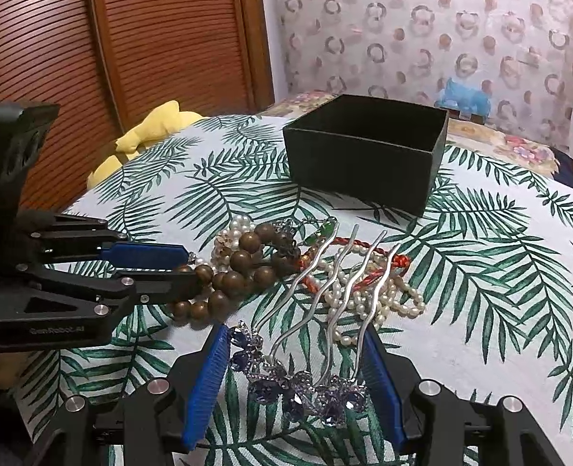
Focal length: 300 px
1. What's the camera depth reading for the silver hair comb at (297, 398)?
The camera is 9.6 cm from the silver hair comb at (297, 398).
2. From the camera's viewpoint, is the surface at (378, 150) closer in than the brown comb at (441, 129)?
I don't see the brown comb anywhere in the frame.
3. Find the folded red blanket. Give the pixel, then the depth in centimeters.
I can't spot any folded red blanket.
